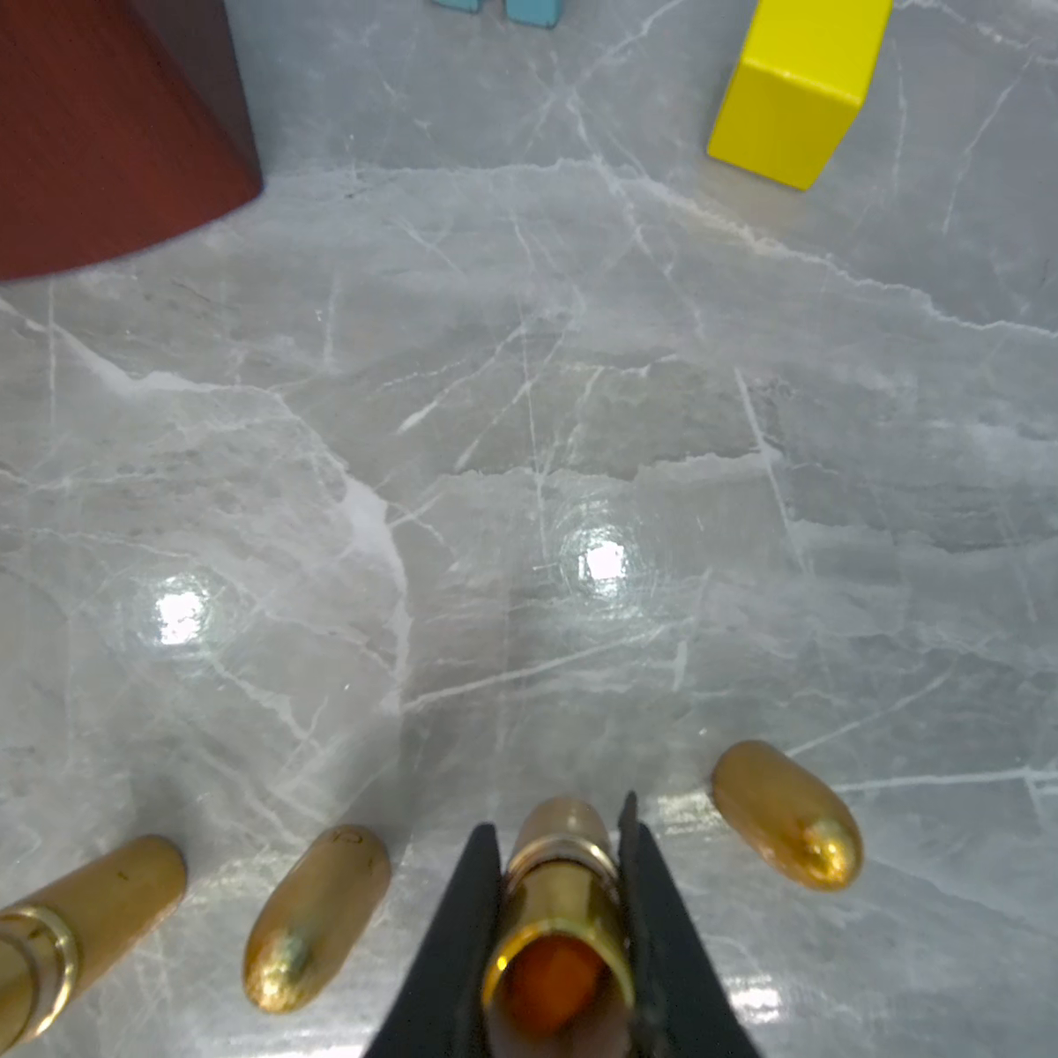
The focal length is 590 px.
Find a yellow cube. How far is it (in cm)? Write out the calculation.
Location: (812, 41)
Opposite edges: (740, 57), (862, 101)
Size in pixels = √((862 - 740)² + (101 - 57)²) = 130 px
True size ≈ 2.9 cm
Distance from the camera = focal length · true size / size in pixels = 590 · 2.9 / 130 = 13.2 cm
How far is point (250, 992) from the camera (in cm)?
9.9
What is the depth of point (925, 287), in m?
0.160
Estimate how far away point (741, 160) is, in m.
0.159
